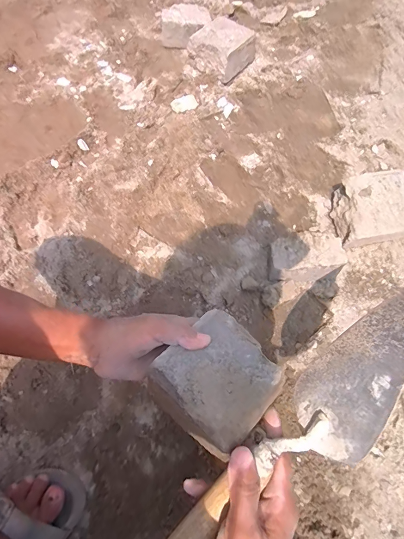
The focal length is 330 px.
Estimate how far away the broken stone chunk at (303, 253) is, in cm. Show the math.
Endpoints: (269, 257), (347, 257)
Physical span ≈ 12.3 cm
Span in the image = 347 − 269 = 78 px
Depth = focal length × physical span ÷ span in the image = 330 × 12.3 ÷ 78 = 52.0 cm
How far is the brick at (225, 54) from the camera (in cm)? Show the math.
Endpoints: (199, 70), (247, 27)
Physical span ≈ 14.0 cm
Span in the image = √((247 − 199)² + (70 − 27)²) = 64 px
Depth = focal length × physical span ÷ span in the image = 330 × 14.0 ÷ 64 = 72.2 cm
